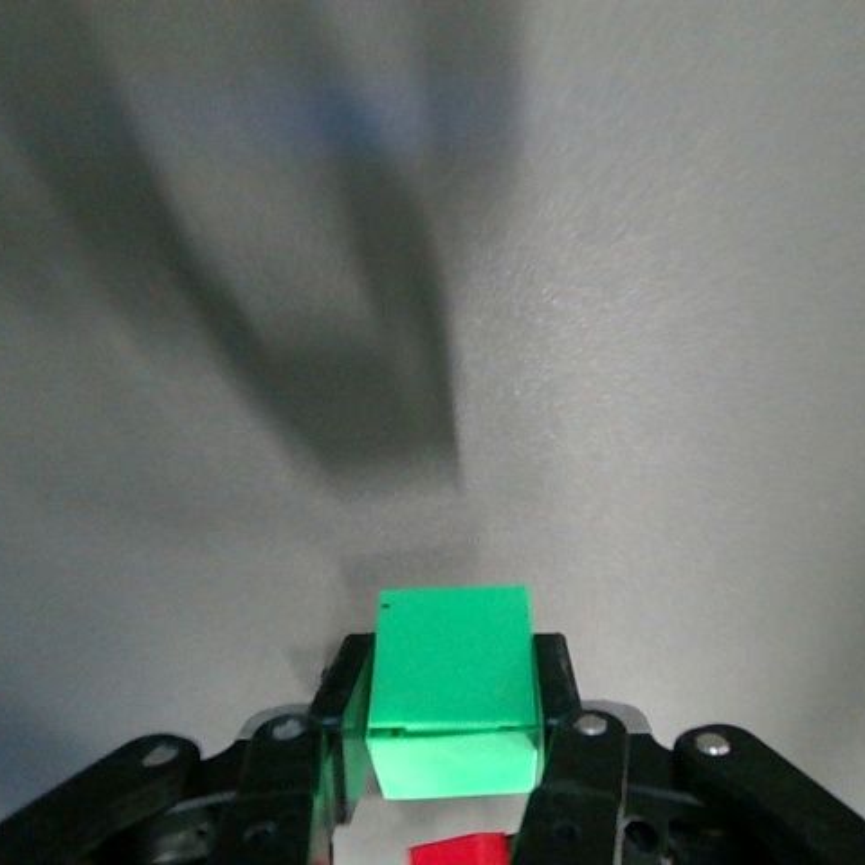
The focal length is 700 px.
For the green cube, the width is 3 cm.
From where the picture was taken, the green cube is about 13 cm away.
